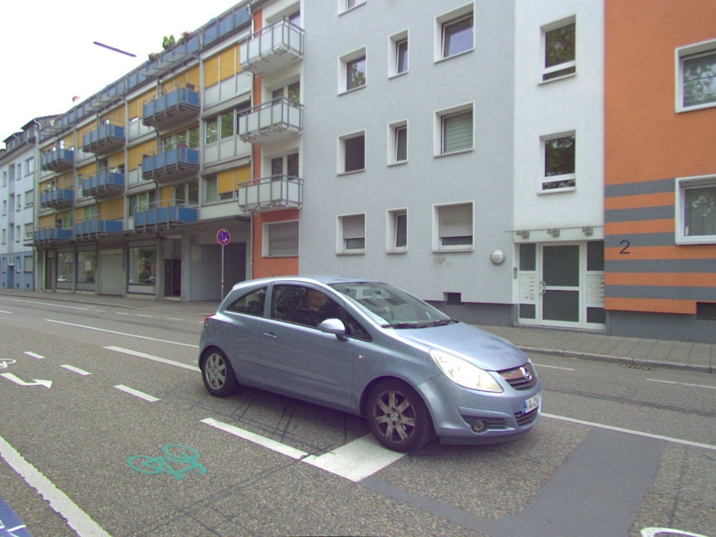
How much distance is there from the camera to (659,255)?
32.9 ft

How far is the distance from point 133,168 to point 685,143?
25935 mm

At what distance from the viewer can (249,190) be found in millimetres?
16838

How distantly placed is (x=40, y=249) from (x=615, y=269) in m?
41.2

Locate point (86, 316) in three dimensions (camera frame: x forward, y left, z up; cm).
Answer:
(1487, 933, -161)

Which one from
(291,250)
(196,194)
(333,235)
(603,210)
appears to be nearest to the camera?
(603,210)

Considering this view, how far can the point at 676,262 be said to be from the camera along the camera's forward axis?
9824 millimetres

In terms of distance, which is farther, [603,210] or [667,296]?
[603,210]

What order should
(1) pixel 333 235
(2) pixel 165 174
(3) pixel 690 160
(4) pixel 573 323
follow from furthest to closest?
(2) pixel 165 174, (1) pixel 333 235, (4) pixel 573 323, (3) pixel 690 160

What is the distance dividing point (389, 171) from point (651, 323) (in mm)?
8018

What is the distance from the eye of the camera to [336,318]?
4932 millimetres

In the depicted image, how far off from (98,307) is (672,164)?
2172 centimetres

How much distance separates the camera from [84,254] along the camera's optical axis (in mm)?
31373

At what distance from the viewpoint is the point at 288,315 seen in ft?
15.6

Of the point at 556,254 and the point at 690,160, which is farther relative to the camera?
the point at 556,254

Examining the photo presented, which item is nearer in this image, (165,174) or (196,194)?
(165,174)

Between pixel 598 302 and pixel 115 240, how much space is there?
86.0 feet

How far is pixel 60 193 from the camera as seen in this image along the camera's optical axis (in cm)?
3036

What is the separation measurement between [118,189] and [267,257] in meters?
14.3

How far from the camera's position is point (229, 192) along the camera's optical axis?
20.2 meters

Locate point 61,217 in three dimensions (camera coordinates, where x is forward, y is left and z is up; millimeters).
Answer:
(32605, 22461, 3762)

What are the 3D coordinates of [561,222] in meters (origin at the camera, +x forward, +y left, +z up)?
(11.25, -4.98, 1.09)

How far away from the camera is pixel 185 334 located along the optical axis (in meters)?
10.5
